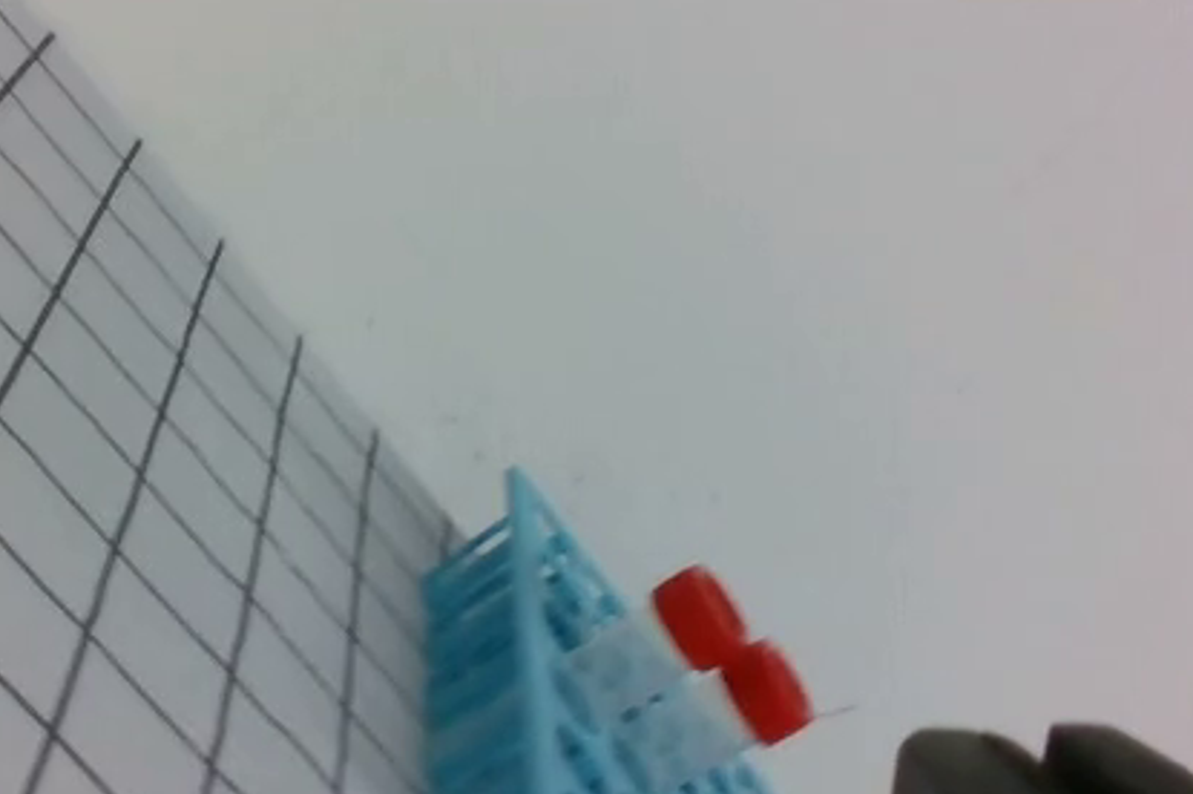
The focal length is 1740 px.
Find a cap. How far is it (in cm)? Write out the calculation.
Location: (694, 608)
Opposite edges: (675, 577), (727, 660)
Apparent size = √((727 − 675)² + (660 − 577)²) = 98 px
Actual size ≈ 2.8 cm
Depth = focal length × actual size / apparent size = 1740 × 2.8 / 98 = 49.7 cm
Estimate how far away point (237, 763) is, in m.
0.444
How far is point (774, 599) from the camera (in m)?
0.730
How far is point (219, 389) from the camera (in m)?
0.580
